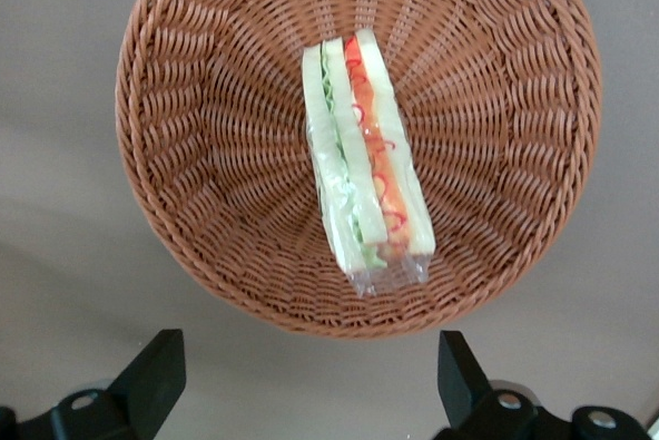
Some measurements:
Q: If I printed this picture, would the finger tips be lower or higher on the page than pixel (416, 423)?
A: Higher
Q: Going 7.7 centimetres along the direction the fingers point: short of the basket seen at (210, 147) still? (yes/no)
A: Yes
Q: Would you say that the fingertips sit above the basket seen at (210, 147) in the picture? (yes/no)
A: No
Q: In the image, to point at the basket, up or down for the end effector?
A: up
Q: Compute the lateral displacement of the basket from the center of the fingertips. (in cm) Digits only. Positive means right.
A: -8.7
